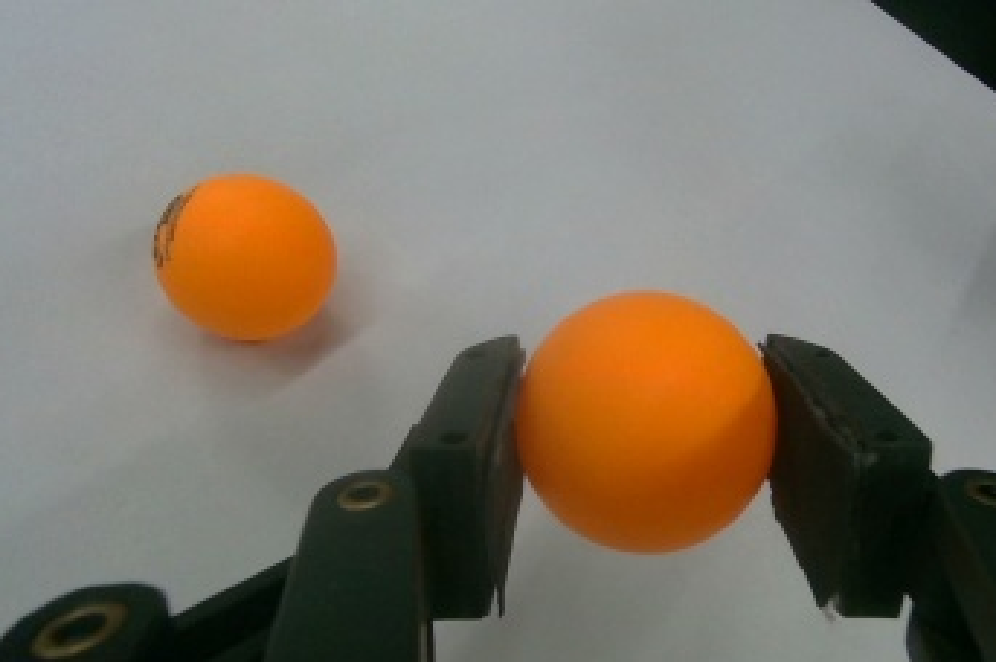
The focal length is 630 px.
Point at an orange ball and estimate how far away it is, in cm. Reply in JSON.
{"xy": [646, 410], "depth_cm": 7.8}
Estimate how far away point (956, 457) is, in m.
0.228
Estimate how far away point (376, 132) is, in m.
0.217
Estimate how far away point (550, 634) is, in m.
0.153
